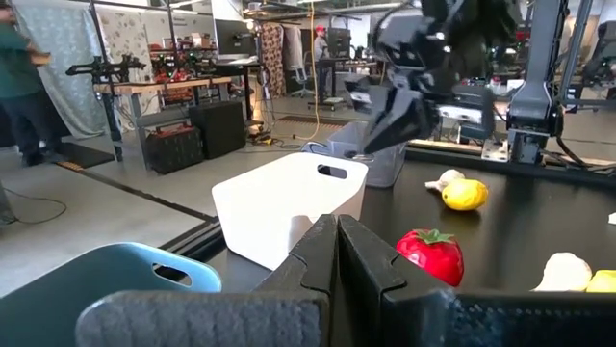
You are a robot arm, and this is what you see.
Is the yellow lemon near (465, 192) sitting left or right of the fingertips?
It's right for the yellow lemon near (465, 192).
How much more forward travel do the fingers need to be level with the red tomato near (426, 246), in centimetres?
16.8 centimetres in the pointing direction.
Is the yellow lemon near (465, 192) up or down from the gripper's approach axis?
You'd move down.
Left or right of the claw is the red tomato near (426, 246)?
It's right for the red tomato near (426, 246).
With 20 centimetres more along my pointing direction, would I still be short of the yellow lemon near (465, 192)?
yes
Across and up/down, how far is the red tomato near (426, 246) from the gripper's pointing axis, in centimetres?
Go 10.4 centimetres right and 11.4 centimetres down.
